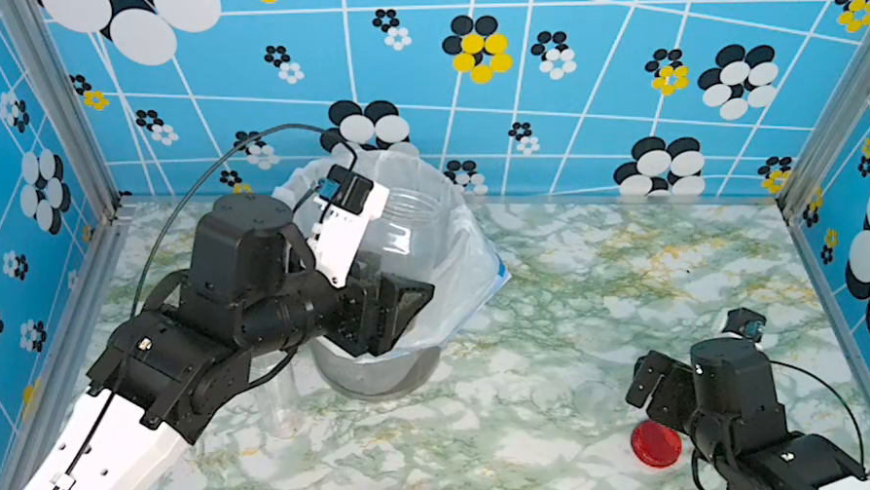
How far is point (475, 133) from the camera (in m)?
1.176
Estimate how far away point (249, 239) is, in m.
0.486
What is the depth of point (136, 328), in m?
0.481
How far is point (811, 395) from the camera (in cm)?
99.3
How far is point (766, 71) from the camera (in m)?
1.072
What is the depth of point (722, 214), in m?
1.212
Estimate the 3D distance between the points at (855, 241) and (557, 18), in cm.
57.6
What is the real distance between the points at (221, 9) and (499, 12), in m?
0.390
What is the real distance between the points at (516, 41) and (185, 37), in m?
0.479
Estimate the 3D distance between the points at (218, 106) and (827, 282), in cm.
102.7
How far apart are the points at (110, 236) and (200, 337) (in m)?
0.813
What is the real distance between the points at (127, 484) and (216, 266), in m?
0.147
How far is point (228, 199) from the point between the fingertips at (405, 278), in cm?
21.2
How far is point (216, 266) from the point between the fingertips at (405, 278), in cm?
23.0
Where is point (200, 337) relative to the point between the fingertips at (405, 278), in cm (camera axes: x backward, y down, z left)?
17.9, 3.7, 14.2
